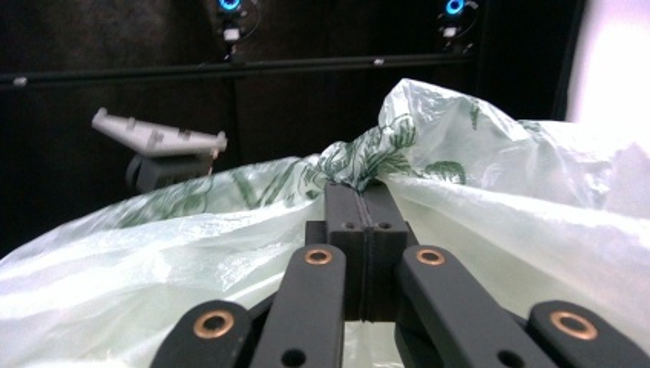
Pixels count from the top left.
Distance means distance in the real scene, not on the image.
Measure the straight-line distance from the spot at pixel (94, 172) to the spot at pixel (391, 57). Answer: 3.6ft.
Not the pixel distance, the real one: how far is the spot at pixel (350, 91) from the spot at pixel (146, 144)? Answer: 4.0ft.
Give me the depth of the spot at pixel (350, 91). Answer: 4.4ft.
Which is closer to where the photo was taken from, the spot at pixel (146, 144) or the spot at pixel (391, 57)? Answer: The spot at pixel (146, 144).
What's the depth to the spot at pixel (121, 161)? Answer: 3.7ft.
Is the spot at pixel (94, 172) nearer to the camera than the spot at pixel (615, 92), or the other way round? Answer: The spot at pixel (94, 172).
Camera-to-spot at pixel (304, 39) range? Answer: 4.1ft.
